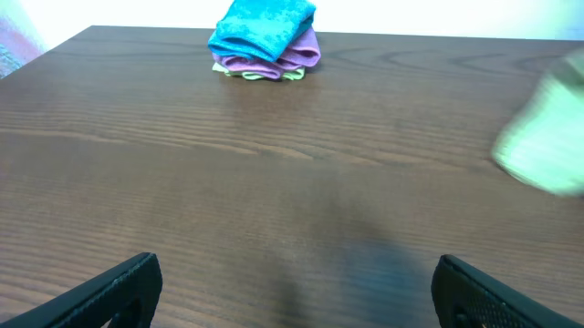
1. Of the spot at pixel column 306, row 89 and the spot at pixel column 452, row 269, which is a longer way from the camera? Reply in plain English.
In this photo, of the spot at pixel column 306, row 89 and the spot at pixel column 452, row 269, the more distant one is the spot at pixel column 306, row 89.
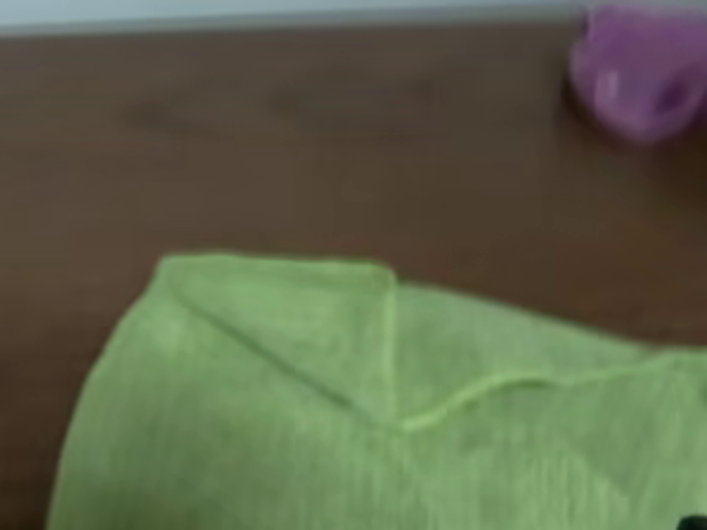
2. Of the spot at pixel column 535, row 327 and the spot at pixel column 509, row 128, which is a longer way from the camera? Reply in plain English.
In this photo, of the spot at pixel column 535, row 327 and the spot at pixel column 509, row 128, the more distant one is the spot at pixel column 509, row 128.
